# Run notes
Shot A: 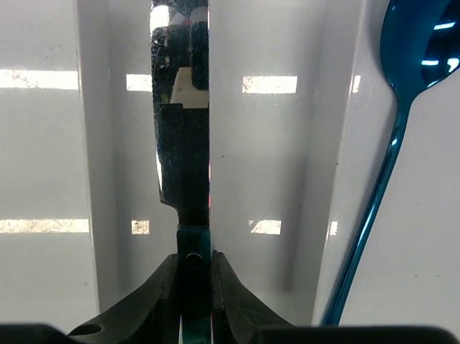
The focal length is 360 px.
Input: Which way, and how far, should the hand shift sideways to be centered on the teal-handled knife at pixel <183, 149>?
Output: left 0.1 in
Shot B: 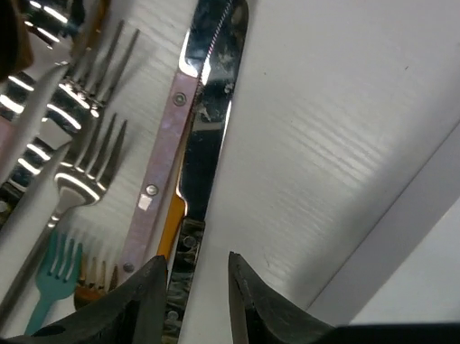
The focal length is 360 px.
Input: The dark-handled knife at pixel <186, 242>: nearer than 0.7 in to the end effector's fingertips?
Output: no
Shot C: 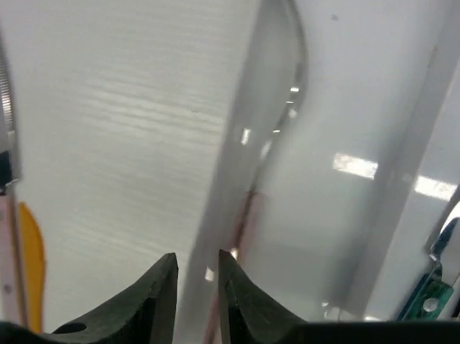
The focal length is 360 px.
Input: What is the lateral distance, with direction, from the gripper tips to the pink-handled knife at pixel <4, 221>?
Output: left 4.8 in
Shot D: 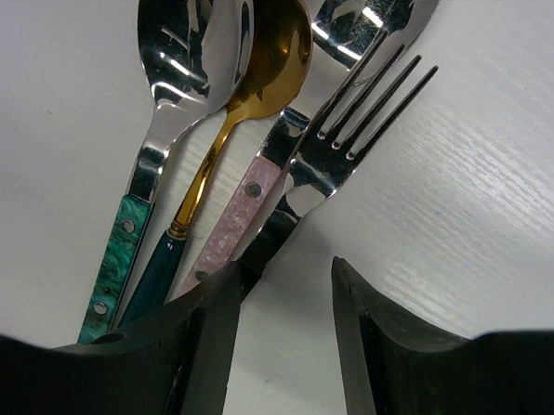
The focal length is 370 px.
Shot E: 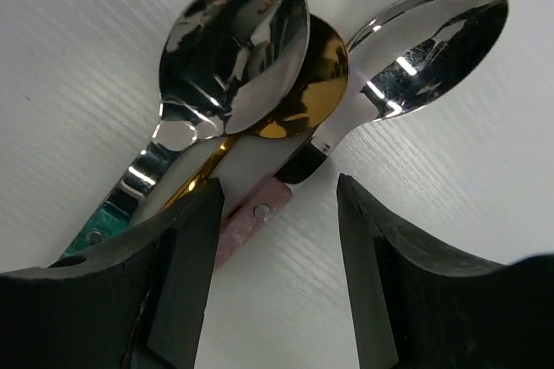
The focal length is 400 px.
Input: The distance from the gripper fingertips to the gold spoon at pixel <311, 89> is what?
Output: 1.6 in
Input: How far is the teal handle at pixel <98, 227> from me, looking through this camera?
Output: 5.5 in
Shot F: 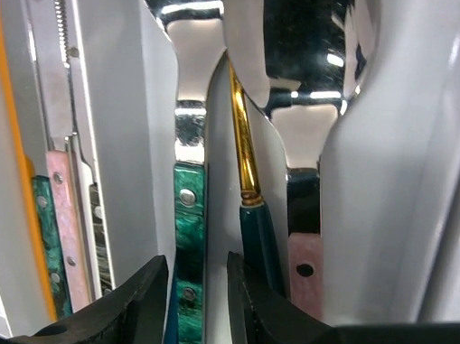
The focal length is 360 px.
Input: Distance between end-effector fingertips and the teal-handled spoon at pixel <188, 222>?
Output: 0.8 in
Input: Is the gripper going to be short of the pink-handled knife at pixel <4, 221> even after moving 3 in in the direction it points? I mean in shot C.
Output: no
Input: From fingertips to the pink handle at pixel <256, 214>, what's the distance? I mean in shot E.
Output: 0.6 in
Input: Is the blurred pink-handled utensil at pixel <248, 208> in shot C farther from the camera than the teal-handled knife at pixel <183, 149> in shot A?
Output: yes
